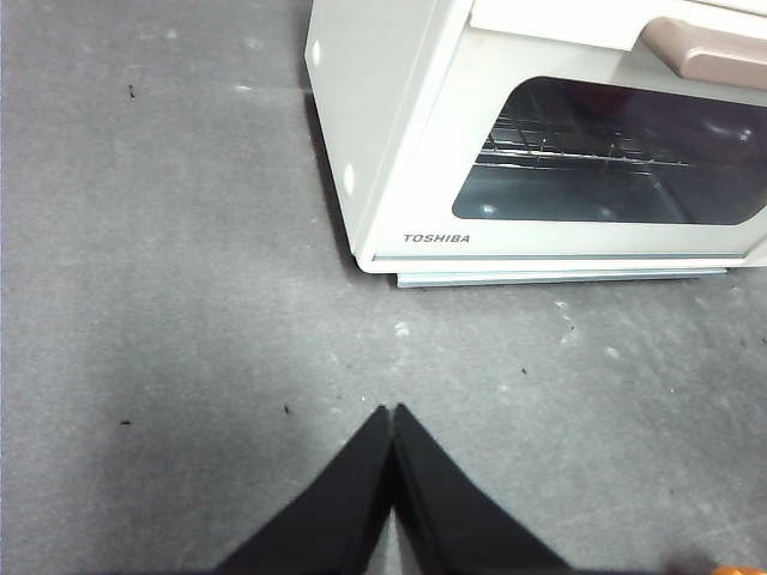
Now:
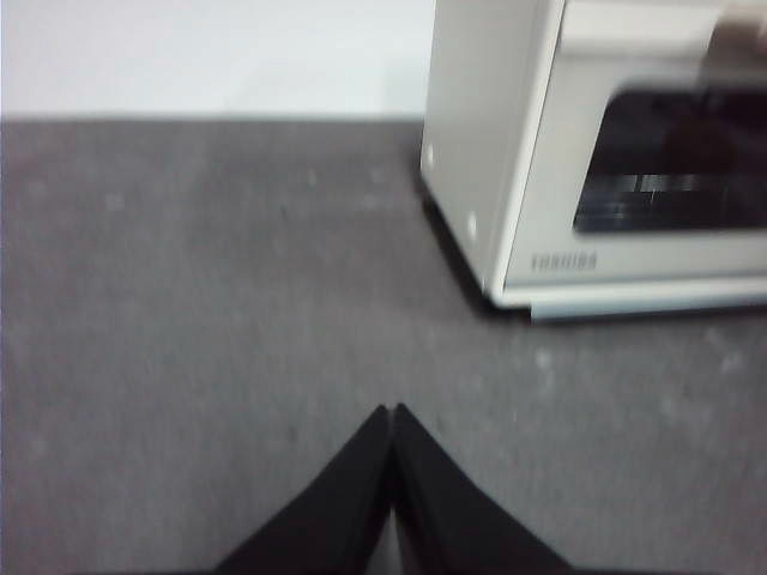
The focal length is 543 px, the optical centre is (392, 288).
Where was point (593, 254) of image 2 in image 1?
[466, 235]
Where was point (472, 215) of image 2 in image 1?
[350, 168]
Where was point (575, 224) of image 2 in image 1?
[454, 206]
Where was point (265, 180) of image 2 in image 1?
[109, 32]
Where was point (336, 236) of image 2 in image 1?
[195, 137]
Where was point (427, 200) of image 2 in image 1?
[309, 96]
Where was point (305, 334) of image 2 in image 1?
[145, 282]
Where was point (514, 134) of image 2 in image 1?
[403, 115]
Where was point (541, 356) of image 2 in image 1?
[400, 325]
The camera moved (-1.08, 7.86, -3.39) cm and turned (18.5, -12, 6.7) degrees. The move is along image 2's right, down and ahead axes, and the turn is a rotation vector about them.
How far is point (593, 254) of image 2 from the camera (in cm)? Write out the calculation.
Match in image 1: (466, 235)
Lens distortion: small
Corrected for the turn = (466, 235) rotated by (-18.5, 12, -6.7) degrees = (594, 399)
Parallax in y = 399 - 254 = 145 px
Pixels from centre = 399 - 288 = 111 px
Depth = (focal length · move down - pixels from centre · move ahead) / parallax = (543 · 7.86 - 111 · (-3.39)) / 145 = (4267.98 - (-376.29)) / 145 = 4644.27 / 145 = 32.0 cm
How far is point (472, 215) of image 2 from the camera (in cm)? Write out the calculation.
Match in image 1: (350, 168)
Lens distortion: small
Corrected for the turn = (350, 168) rotated by (-18.5, 12, -6.7) degrees = (461, 344)
Parallax in y = 344 - 215 = 129 px
Pixels from centre = 344 - 288 = 56 px
Depth = (focal length · move down - pixels from centre · move ahead) / parallax = (543 · 7.86 - 56 · (-3.39)) / 129 = (4267.98 - (-189.84)) / 129 = 4457.82 / 129 = 34.6 cm
